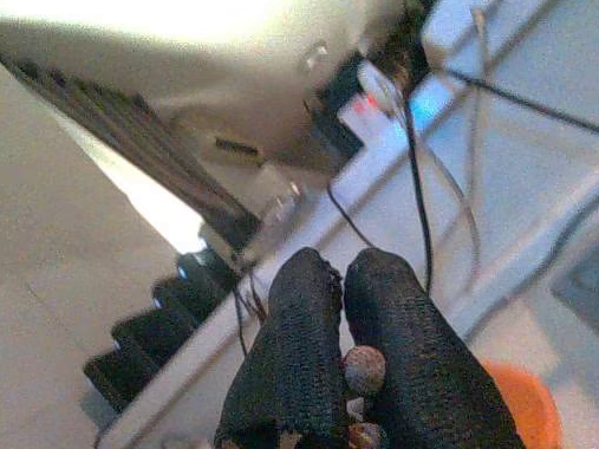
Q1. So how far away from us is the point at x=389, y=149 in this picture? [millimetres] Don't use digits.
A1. five hundred thirty-six millimetres

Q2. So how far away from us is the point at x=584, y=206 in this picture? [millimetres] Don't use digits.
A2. four hundred ninety-nine millimetres

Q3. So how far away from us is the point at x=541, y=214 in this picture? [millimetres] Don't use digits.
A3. five hundred nineteen millimetres

